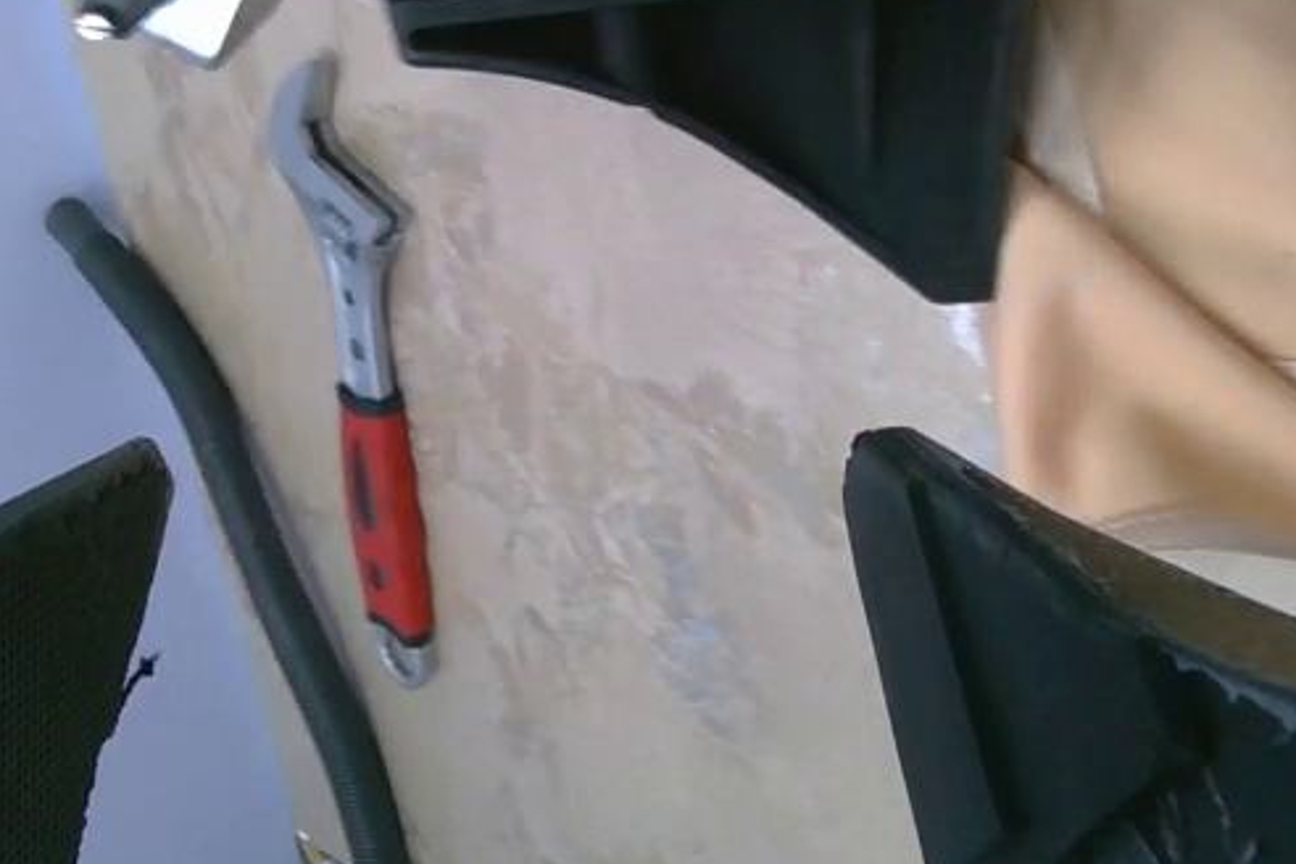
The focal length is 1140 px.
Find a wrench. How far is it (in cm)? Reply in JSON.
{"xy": [354, 214], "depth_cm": 38.1}
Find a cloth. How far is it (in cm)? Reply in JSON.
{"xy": [1244, 351], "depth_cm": 19.7}
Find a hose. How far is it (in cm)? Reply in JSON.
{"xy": [111, 267], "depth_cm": 54.5}
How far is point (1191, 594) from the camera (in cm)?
9.5
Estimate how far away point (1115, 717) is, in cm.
8.6
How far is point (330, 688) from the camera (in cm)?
51.0
